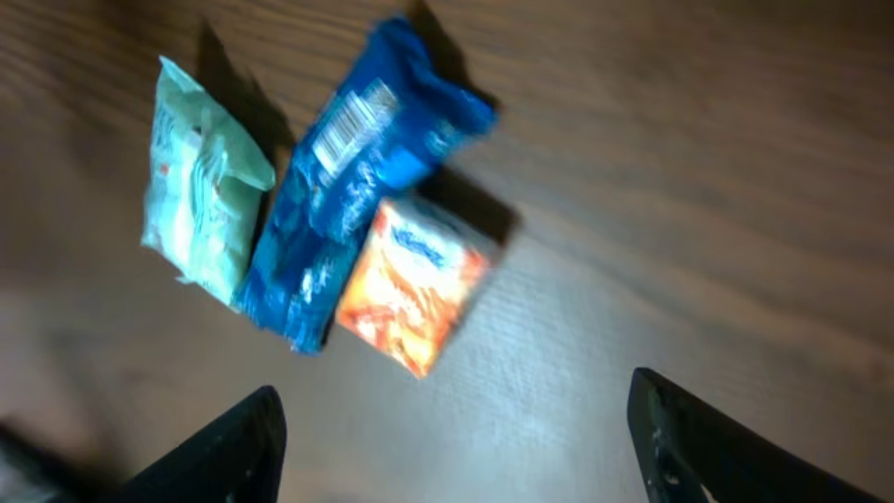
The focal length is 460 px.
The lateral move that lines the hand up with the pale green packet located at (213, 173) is four inches to the left.
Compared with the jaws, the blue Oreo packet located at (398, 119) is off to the left.
